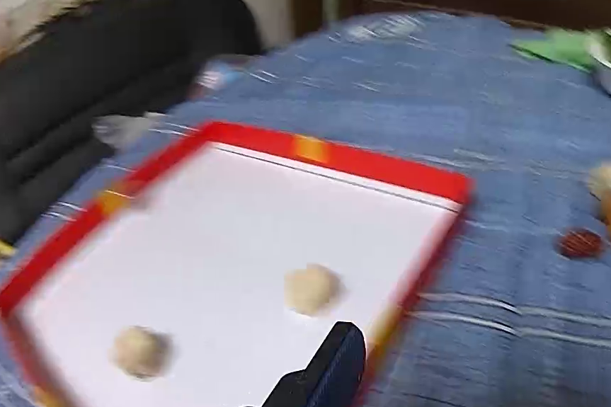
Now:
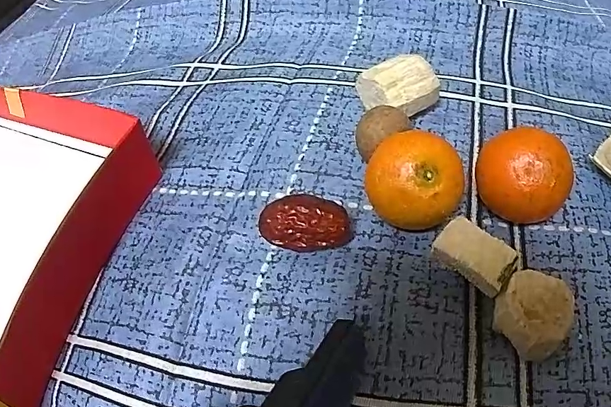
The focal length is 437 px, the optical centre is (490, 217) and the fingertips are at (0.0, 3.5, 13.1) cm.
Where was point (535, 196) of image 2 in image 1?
out of view
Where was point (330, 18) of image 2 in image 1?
[546, 134]
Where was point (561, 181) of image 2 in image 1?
out of view
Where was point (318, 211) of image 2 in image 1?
[592, 237]
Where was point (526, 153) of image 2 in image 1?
out of view
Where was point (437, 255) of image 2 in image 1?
out of view
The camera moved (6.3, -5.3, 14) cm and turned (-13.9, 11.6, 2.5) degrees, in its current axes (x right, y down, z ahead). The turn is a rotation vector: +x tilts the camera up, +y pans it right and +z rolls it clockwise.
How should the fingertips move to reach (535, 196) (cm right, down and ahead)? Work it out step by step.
Same point in image 1: out of view, so can't triangulate
Depth ≈ 14.5 cm
Right of the camera = (x − centre x) × depth / focal length = (535 − 490) × 14.5 / 437 = 1.5 cm
Down from the camera = (y − centre y) × depth / focal length = (196 − 217) × 14.5 / 437 = -0.7 cm
From the fingertips = (right, down, depth) − fingertips = (1.5, -0.7, 14.5) − (0.0, 3.5, 13.1) = (1.5, -4.2, 1.4) cm
Is that point where the fingertips would close? no
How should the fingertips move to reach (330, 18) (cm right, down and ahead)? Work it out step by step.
Same point in image 1: (546, 134)
Lens distortion: too large to triangulate
Depth ≈ 22.1 cm
Right of the camera ≈ -9.2 cm
Down from the camera ≈ -11.5 cm
From the fingertips = (right, down, depth) − fingertips = (-9.2, -11.5, 22.1) − (0.0, 3.5, 13.1) = (-9.2, -15.0, 9.0) cm
Is that point where the fingertips would close? no
